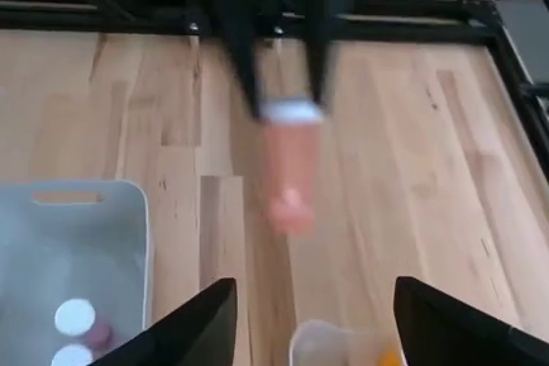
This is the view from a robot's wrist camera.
Which way should the white cap located at <74, 356> slide to get farther from the centre of the photo, right or left?
Left
For a narrow frame that holds only half the photo, left or right, which half should go in so the white cap located at <74, 356> is included?
Left
